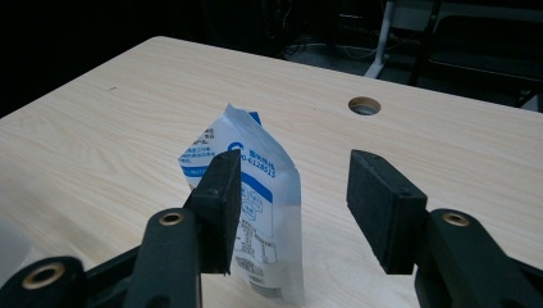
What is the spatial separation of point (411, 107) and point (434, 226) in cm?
41.2

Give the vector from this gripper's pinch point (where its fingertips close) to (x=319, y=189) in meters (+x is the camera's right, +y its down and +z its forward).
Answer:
(0.048, 0.035, 0.217)

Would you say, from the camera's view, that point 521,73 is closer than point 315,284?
No

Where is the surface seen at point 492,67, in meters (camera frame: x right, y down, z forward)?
(0.696, -0.271, 0.868)

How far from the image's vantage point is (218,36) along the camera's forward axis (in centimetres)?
155.6

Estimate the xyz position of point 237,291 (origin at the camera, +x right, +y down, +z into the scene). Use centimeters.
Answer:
(-3.1, 12.7, 25.5)

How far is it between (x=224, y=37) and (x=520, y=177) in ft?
5.020

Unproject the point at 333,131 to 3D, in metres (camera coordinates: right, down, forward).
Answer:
(0.089, -0.032, 0.399)

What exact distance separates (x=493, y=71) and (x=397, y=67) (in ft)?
2.883

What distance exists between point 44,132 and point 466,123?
0.644 m

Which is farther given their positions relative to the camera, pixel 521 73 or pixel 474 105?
pixel 521 73

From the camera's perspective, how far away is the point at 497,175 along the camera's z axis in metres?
0.326

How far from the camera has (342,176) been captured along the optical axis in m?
0.341

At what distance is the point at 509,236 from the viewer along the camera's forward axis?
0.274m

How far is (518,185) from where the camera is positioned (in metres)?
0.315

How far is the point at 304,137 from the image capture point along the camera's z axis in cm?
39.4

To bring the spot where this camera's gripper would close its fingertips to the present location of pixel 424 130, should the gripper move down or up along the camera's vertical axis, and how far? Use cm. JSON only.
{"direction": "up", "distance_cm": 3.9}

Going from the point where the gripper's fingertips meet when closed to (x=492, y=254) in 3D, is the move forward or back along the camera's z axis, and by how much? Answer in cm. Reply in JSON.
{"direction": "back", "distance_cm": 5.7}

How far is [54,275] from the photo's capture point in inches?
2.06

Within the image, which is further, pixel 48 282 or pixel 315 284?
pixel 315 284

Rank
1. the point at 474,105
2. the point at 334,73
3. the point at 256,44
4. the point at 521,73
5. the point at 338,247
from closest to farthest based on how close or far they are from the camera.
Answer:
the point at 338,247
the point at 474,105
the point at 334,73
the point at 521,73
the point at 256,44

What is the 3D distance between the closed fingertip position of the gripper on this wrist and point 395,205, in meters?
0.047

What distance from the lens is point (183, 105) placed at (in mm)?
470

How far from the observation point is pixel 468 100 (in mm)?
427

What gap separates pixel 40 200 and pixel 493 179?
0.551m

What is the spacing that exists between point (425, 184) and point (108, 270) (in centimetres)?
34.1

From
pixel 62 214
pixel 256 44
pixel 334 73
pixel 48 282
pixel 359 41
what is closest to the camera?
pixel 48 282
